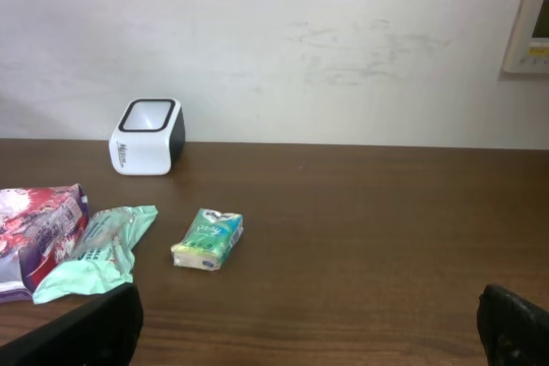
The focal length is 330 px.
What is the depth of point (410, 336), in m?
0.278
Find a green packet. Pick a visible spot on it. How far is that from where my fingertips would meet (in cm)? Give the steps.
Where the fingertips would meet: pixel (304, 303), depth ≈ 9.5 cm
Green packet: pixel (202, 249), depth ≈ 32.3 cm
Ahead = object depth - fingertip depth = 32.3 - 9.5 = 22.8 cm
Right of the fingertips ≈ -10.0 cm
Down from the fingertips ≈ 3.2 cm
Straight-line distance = √(ahead² + right² + down²) = √(22.8² + (-10.0)² + 3.2²) = 25.1 cm
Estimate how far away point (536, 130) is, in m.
0.619
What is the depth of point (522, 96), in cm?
58.5
